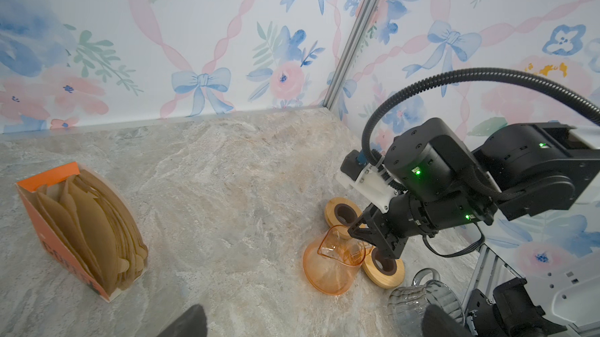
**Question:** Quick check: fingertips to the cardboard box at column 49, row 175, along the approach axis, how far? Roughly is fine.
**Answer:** 172 mm

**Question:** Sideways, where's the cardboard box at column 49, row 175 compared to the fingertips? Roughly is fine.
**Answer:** left by 295 mm

